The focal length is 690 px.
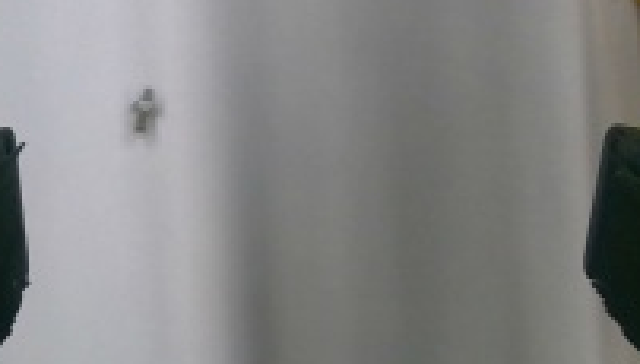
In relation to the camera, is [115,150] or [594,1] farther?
[594,1]

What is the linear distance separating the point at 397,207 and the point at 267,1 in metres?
0.08

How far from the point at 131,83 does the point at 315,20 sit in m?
0.06

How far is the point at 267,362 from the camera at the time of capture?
0.759 feet

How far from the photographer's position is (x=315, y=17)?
22.5cm

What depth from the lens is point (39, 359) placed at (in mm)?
217

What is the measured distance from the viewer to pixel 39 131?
0.691 ft

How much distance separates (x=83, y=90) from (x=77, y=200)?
3.6 centimetres

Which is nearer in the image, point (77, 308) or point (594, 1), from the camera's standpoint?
point (77, 308)

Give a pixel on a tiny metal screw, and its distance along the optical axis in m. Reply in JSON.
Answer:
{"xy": [144, 112], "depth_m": 0.215}

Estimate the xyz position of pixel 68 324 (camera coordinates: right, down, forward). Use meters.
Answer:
(-0.081, 0.046, 0.217)

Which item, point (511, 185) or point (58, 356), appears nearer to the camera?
point (58, 356)

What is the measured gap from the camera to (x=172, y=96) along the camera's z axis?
21.8 cm

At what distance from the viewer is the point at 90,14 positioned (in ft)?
0.69

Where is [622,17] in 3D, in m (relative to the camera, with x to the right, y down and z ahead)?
(0.103, -0.057, 0.245)

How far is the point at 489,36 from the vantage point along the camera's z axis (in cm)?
23.7

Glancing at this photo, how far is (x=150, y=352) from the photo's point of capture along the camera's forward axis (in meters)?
0.22
